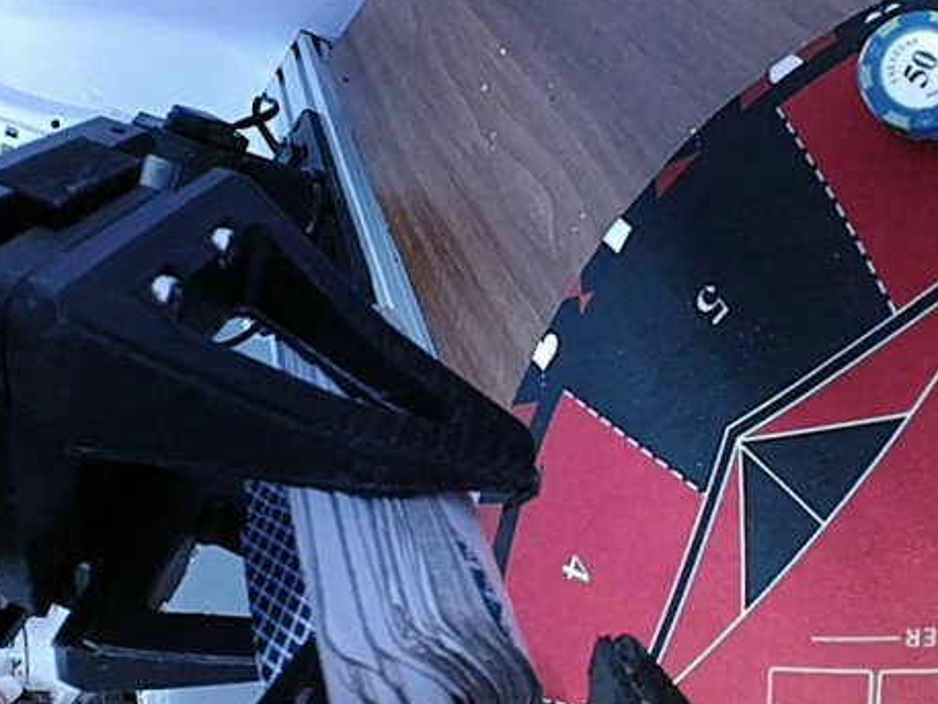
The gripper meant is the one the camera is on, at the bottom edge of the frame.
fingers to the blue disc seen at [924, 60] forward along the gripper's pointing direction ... 11.6 cm
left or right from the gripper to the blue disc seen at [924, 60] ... right
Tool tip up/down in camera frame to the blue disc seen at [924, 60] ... up
